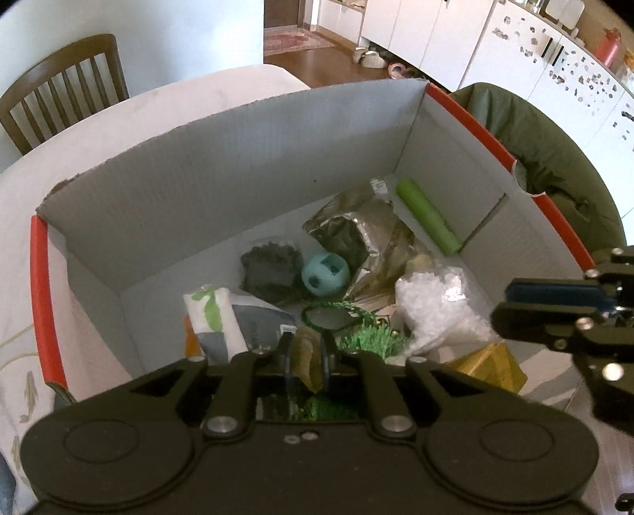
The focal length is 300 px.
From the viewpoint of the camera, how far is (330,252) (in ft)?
0.66

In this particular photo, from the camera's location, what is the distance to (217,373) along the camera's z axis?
0.290 ft

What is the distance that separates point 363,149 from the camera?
0.724ft

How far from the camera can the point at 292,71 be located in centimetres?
172.3

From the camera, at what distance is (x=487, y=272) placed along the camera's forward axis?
21.6 cm

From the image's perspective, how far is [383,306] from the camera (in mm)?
180

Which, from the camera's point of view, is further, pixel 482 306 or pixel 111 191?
pixel 482 306

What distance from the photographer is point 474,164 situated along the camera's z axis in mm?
182

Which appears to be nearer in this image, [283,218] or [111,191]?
[111,191]

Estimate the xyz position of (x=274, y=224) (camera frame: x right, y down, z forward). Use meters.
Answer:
(-0.030, -0.037, 0.235)

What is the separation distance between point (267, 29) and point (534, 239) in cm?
293.6

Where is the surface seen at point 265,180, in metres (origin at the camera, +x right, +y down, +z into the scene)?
(-0.032, -0.062, 0.196)

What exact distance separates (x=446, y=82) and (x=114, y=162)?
2010 mm

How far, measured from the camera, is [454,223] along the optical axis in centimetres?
23.0

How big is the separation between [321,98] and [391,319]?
142 mm

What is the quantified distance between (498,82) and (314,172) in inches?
66.90

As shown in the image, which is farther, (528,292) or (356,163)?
(356,163)

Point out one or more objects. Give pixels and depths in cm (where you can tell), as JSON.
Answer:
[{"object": "green cylinder", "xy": [426, 216], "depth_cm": 24.1}, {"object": "teal ball", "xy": [326, 274], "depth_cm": 18.7}, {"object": "white-and-green pack", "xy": [212, 313], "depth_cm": 13.9}, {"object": "small brownish-gold packet", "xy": [306, 357]}, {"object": "white cardboard box", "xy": [222, 190], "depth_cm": 18.2}, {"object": "crumpled silver foil bag", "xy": [357, 230], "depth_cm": 18.5}]
